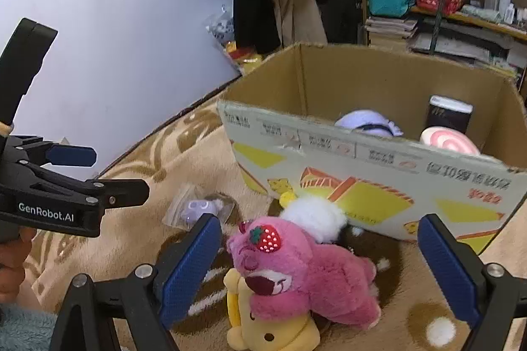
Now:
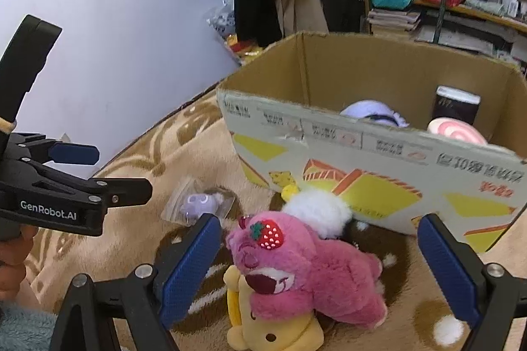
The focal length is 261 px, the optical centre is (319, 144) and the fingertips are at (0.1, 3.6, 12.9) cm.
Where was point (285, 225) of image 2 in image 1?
[283, 230]
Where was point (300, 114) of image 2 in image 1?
[298, 125]
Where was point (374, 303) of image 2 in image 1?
[368, 305]
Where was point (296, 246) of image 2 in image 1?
[293, 250]
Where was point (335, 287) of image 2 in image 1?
[330, 289]
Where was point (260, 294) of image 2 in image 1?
[259, 295]
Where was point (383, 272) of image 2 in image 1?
[377, 275]
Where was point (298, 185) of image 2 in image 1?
[295, 192]
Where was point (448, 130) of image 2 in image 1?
[440, 139]
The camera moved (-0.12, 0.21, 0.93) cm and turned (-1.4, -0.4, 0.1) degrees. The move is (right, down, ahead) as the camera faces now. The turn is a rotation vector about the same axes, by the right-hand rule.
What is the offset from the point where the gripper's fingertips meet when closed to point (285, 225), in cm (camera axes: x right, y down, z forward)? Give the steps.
In image 1: (283, 230)
Lens distortion: small
Corrected for the turn = (283, 230) rotated by (1.4, 0.4, -0.1) degrees = (285, 223)
Shift in y = 223 - 225 = -2 px, too small to triangulate
Estimated depth ~ 14.3 cm
Right of the camera ~ -1.9 cm
Down from the camera ~ 4.6 cm
Offset = (right, down, depth) - fingertips = (-1.9, 4.6, 14.3) - (0.1, 3.6, 12.9) = (-2.0, 1.0, 1.4) cm
Would closing now pinch that exact spot? maybe
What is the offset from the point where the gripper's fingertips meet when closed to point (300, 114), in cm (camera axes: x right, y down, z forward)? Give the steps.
In image 1: (298, 125)
Lens distortion: small
Corrected for the turn = (298, 125) rotated by (1.4, 0.4, -0.1) degrees = (300, 119)
Shift in y = 119 - 114 = 5 px, too small to triangulate
Estimated depth ~ 16.1 cm
Right of the camera = (x - centre x) * depth / focal length = (300 - 319) * 16.1 / 261 = -1.2 cm
Down from the camera = (y - centre y) * depth / focal length = (114 - 144) * 16.1 / 261 = -1.9 cm
Offset = (right, down, depth) - fingertips = (-1.2, -1.9, 16.1) - (0.1, 3.6, 12.9) = (-1.3, -5.5, 3.2) cm
Would closing now pinch that exact spot? no
